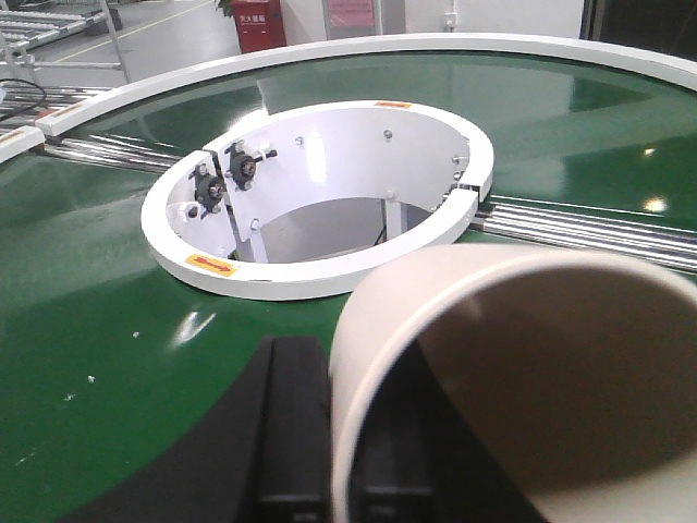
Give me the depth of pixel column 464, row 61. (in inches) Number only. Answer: 57.0
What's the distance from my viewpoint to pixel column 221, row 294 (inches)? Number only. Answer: 28.8
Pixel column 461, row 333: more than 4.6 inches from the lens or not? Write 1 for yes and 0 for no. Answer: 1
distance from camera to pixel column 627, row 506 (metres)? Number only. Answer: 0.114
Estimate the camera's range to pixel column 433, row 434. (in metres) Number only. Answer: 0.084
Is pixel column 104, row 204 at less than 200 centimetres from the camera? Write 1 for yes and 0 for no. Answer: 1
